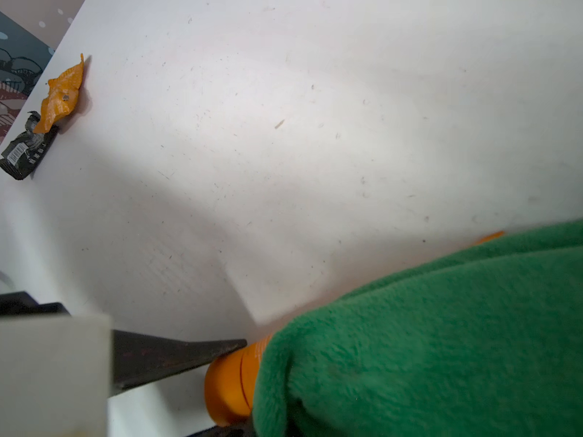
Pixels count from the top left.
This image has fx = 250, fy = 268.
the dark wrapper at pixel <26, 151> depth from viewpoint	266 millimetres
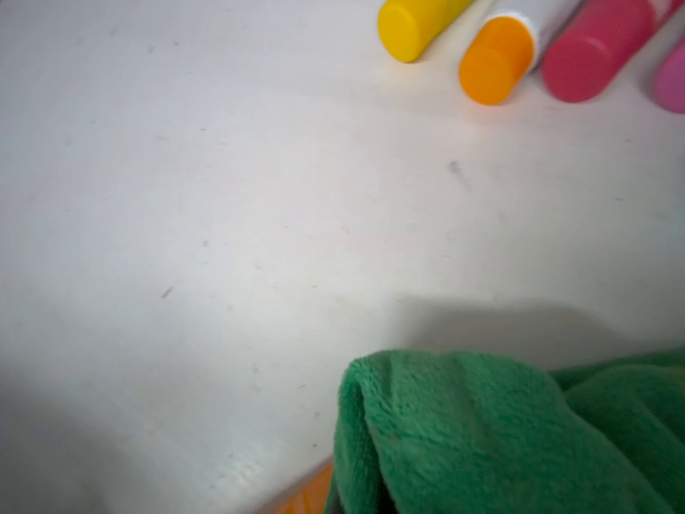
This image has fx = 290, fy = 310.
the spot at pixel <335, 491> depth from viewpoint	76 millimetres
